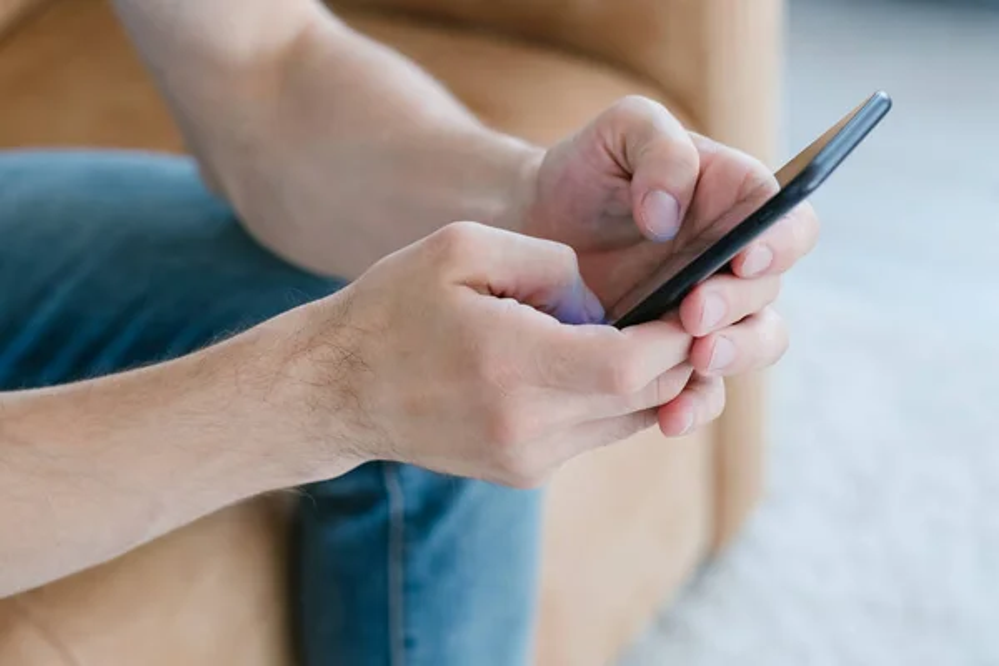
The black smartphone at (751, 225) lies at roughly 0.685 m from the camera.
